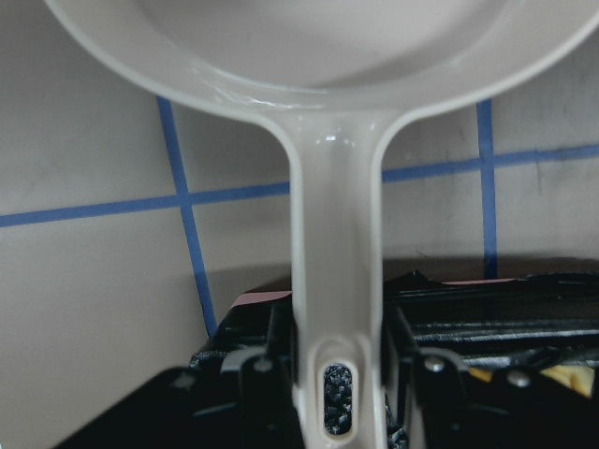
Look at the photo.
- Camera-wise, pixel (205, 104) or pixel (141, 182), which is closer?
A: pixel (205, 104) B: pixel (141, 182)
- A
- depth of pixel (363, 158)
A: 15 cm B: 10 cm
- A
- Compare the depth of pixel (22, 124) and pixel (366, 333). Which is farther?
A: pixel (22, 124) B: pixel (366, 333)
- A
- Tell me how far into the scene pixel (261, 397) sits, measured from the camera.
A: 10 cm B: 5 cm
- A
- Work out how far pixel (396, 197) is from the camera's viewpoint.
A: 34 cm B: 17 cm C: 8 cm D: 4 cm
- A
- Checking: how far is pixel (205, 104) from pixel (261, 397)?
A: 5 cm B: 18 cm C: 10 cm
- C
